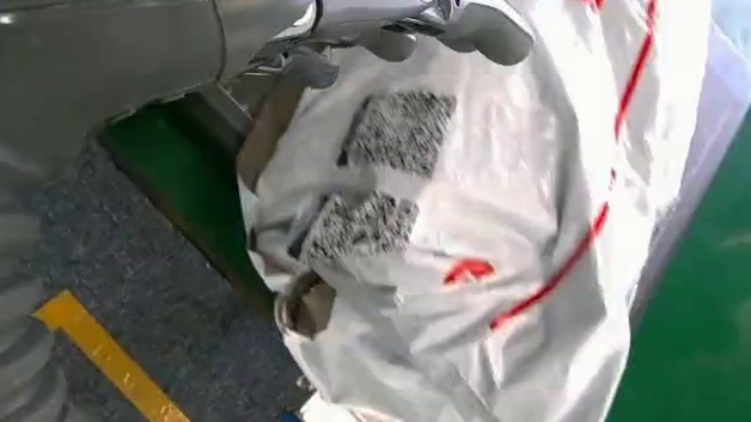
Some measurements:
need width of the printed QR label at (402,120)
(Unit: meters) 0.04 m
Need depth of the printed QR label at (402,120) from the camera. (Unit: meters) 0.19 m
